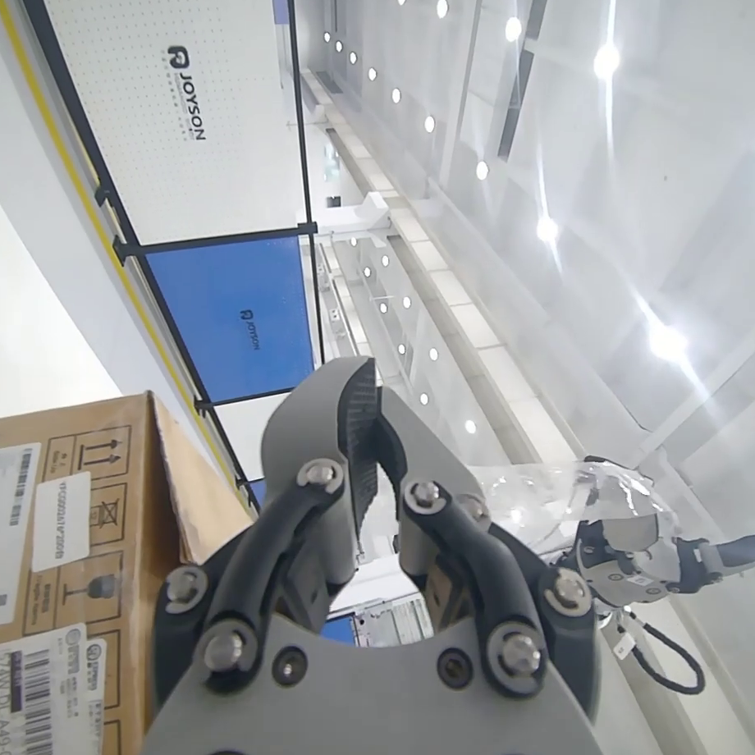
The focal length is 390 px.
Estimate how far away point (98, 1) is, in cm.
143.8
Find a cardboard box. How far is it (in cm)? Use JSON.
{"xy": [1, 581], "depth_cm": 18.5}
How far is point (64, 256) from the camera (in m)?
1.61
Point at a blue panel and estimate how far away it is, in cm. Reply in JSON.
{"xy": [229, 319], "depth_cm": 276.4}
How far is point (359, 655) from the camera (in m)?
0.06
